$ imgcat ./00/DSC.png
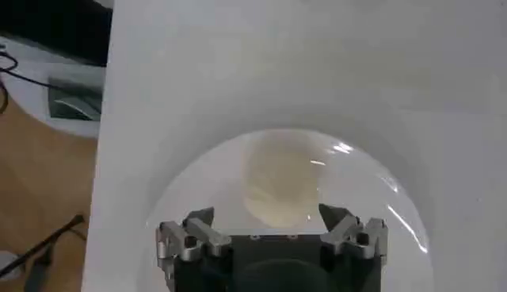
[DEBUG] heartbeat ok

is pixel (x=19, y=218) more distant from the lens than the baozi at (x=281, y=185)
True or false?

true

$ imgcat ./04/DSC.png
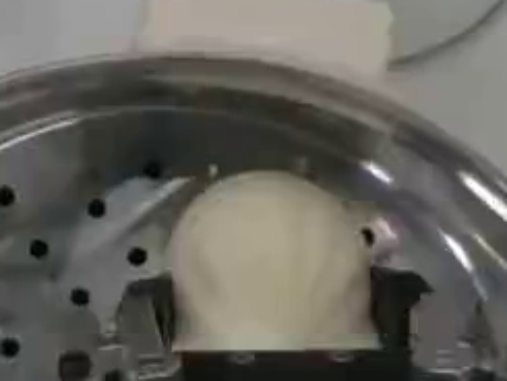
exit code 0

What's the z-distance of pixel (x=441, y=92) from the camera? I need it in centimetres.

about 42.1 cm

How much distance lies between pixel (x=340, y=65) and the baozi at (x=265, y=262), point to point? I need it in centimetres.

about 6.3 cm

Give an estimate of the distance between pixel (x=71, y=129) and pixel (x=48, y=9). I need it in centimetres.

about 18.9 cm

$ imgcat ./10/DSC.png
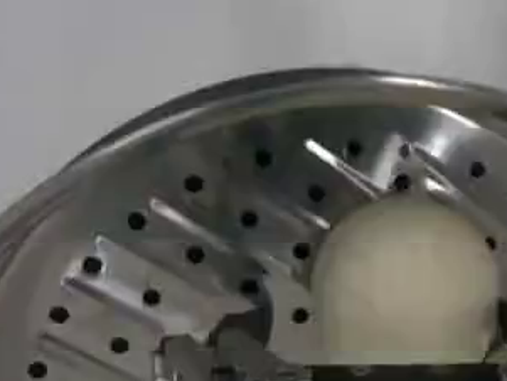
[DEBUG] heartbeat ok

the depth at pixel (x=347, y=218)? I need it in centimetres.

about 21.6 cm

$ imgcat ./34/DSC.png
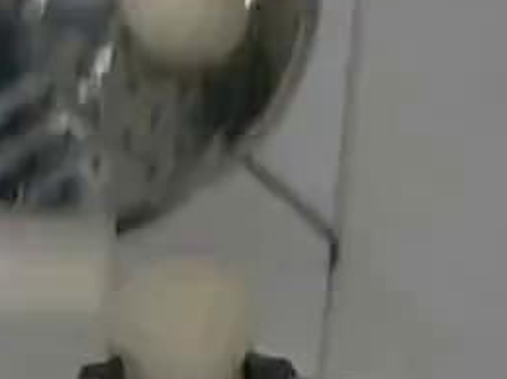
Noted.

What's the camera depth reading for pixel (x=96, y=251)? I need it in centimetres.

about 27.7 cm

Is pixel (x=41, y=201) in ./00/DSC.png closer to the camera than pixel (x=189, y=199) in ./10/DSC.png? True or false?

false

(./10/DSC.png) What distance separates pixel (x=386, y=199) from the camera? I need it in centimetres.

about 21.6 cm

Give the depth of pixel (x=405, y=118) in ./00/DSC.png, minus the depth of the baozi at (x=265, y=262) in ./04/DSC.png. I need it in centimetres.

10.2 cm

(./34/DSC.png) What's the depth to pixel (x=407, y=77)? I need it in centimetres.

about 66.6 cm

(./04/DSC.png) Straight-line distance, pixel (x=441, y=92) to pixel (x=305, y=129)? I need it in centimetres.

about 23.3 cm

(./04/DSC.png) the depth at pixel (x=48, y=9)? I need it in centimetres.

about 39.1 cm

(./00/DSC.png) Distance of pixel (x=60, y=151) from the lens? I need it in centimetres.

about 104.2 cm

